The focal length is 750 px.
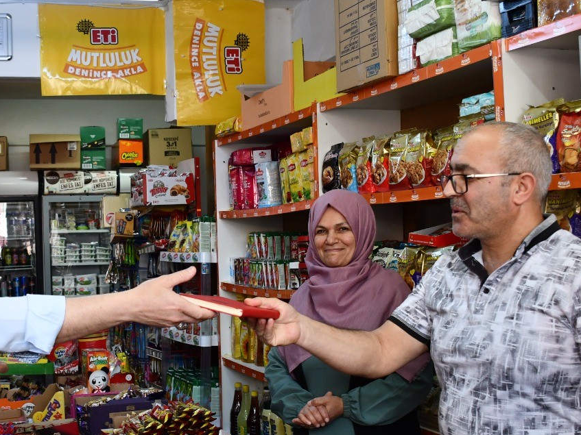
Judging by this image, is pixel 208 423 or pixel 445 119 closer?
pixel 208 423

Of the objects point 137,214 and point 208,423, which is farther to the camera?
point 137,214

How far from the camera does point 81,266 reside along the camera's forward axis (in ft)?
30.2

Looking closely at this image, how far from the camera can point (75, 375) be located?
611cm

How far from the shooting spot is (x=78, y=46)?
6.21m

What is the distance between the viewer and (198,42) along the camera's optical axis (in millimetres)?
6430

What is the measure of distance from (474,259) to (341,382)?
1.06 metres

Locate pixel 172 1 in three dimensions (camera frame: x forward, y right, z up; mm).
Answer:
(6386, -1014, 1853)

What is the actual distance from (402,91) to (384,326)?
1526 millimetres

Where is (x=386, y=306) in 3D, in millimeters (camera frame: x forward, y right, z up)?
(3366, 419, -396)

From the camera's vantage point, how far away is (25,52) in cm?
617

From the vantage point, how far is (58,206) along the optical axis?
9.06m

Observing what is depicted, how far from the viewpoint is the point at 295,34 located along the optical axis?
22.5 ft

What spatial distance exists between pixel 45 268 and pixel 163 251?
333 centimetres

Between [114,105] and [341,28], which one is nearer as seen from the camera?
[341,28]

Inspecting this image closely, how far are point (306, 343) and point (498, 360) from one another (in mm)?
580

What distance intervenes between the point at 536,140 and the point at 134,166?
7317 millimetres

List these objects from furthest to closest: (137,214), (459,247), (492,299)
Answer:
(137,214) > (459,247) > (492,299)

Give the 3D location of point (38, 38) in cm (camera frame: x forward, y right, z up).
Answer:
(621, -214, 153)

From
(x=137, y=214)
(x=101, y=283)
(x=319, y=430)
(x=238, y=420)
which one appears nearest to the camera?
(x=319, y=430)

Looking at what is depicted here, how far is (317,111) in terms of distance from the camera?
4274 mm

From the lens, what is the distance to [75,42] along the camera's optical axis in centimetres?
620

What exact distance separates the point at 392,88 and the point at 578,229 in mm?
1162
